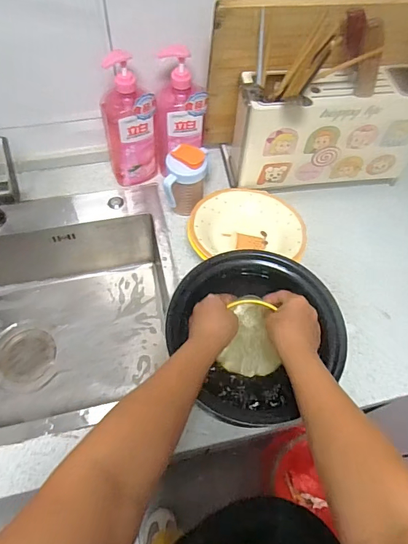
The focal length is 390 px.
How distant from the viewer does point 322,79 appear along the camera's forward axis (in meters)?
0.647

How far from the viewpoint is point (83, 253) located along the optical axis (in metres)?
0.942

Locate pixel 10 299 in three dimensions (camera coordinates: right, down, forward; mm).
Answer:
(-443, 63, 902)

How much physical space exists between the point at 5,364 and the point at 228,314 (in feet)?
1.780

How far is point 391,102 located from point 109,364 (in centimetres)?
72.6

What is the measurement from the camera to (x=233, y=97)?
697 millimetres

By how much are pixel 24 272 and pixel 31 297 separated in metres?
0.071

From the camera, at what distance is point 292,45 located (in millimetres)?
595

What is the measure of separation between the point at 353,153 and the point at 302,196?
6.69 inches

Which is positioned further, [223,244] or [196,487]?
[196,487]

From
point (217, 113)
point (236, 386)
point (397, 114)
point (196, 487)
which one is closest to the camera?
point (236, 386)

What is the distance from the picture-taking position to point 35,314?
0.879 metres

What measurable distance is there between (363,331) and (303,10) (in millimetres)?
519

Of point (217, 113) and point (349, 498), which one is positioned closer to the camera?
point (349, 498)

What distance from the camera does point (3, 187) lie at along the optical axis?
69.1 cm

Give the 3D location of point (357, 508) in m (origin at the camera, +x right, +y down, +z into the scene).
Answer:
(0.122, 0.186, 0.317)

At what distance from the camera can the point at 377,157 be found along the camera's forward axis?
0.750 m

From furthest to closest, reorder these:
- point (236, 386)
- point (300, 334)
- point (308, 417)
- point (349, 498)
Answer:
point (236, 386) > point (300, 334) > point (308, 417) > point (349, 498)

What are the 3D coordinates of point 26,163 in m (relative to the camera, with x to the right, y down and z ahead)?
(-0.370, -0.227, 0.808)

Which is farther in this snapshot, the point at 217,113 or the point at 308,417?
the point at 217,113

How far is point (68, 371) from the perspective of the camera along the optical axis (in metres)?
0.813

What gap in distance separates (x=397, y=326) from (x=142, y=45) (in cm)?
72.4

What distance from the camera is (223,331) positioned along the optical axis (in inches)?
19.21
